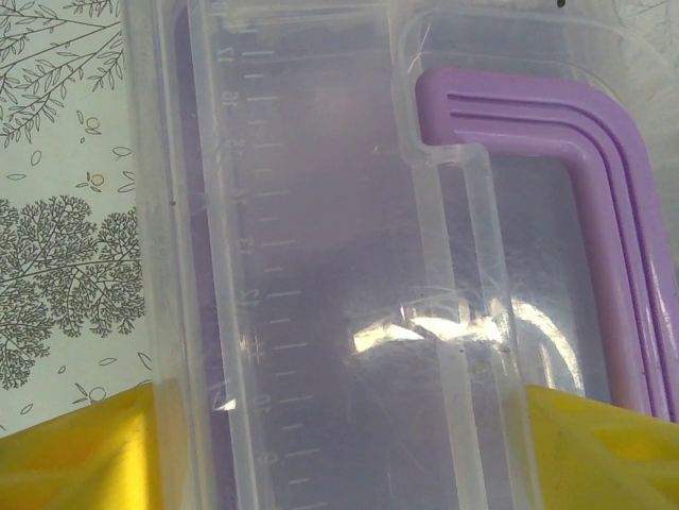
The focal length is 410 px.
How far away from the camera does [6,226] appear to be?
18.9 centimetres

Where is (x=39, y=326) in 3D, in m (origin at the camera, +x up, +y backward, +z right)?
(-0.033, -0.187, -0.139)

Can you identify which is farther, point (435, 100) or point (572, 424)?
point (435, 100)

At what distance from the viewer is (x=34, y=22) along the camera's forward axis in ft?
0.66

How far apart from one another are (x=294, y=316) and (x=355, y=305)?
0.03 m

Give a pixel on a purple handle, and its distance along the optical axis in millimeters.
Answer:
(594,213), 219 millimeters

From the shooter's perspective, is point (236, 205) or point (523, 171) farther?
point (523, 171)

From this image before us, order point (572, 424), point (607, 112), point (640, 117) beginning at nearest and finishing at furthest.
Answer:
point (572, 424) < point (607, 112) < point (640, 117)

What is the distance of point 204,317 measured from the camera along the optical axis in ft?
0.64

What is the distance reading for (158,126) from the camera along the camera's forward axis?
0.640 ft

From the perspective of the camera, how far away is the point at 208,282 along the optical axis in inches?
7.71

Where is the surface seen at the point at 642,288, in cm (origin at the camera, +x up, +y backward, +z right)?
(-1.6, -20.4, 14.9)

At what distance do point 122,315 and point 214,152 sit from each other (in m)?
0.09

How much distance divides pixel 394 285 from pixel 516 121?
107 mm

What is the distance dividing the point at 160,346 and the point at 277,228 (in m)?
0.08

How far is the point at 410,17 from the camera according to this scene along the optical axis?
223 mm

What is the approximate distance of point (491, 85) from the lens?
8.27 inches

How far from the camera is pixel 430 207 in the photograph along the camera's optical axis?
0.21 metres
